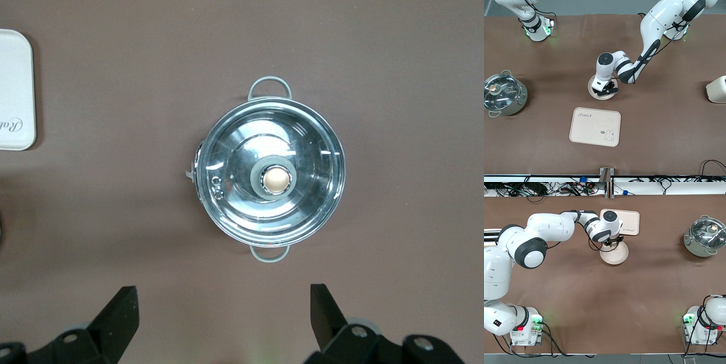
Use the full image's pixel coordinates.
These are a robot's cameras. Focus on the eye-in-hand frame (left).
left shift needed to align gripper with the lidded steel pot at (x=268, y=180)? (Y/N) N.
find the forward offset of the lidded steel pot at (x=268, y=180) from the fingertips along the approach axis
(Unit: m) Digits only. 0.264
